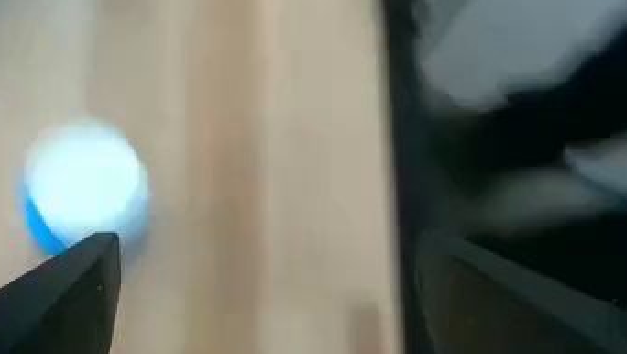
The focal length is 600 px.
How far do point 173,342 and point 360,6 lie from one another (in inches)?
7.26

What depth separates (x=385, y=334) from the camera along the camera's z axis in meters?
0.267

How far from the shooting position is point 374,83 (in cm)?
29.4

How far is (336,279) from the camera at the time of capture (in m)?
0.263

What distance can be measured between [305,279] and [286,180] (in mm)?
43

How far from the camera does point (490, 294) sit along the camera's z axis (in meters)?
0.089

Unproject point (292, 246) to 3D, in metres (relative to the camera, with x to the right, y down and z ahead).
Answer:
(-0.010, 0.030, 0.259)

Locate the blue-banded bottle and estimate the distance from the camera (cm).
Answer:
(85, 186), 13.6 cm

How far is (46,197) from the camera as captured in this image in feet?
0.438

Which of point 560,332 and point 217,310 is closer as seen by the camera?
point 560,332

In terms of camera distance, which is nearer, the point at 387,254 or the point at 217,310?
the point at 217,310

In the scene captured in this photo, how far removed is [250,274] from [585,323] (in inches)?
7.18

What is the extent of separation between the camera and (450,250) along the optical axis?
102mm

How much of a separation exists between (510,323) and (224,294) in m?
0.171

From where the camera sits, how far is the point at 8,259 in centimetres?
21.0

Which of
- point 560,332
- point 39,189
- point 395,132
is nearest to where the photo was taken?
point 560,332

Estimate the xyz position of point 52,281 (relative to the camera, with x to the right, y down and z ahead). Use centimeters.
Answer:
(-3.6, 1.5, 7.8)

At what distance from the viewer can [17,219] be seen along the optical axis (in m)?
0.215
